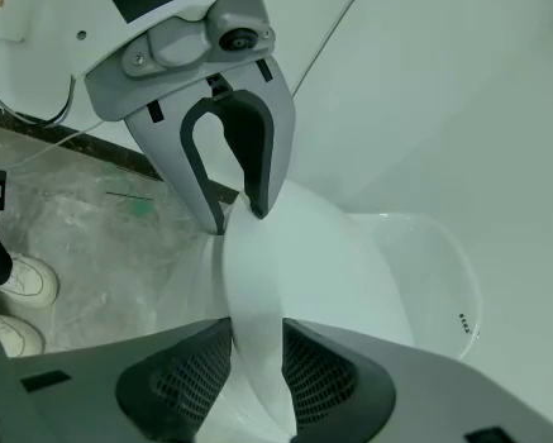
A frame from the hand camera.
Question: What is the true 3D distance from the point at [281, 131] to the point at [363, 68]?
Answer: roughly 59.3 centimeters

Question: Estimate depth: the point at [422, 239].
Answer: roughly 41.5 centimeters

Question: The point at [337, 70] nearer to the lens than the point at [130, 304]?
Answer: no

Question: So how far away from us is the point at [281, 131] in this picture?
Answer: roughly 12.1 centimeters

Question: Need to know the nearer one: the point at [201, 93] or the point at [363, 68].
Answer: the point at [201, 93]

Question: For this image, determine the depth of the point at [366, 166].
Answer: roughly 81.3 centimeters

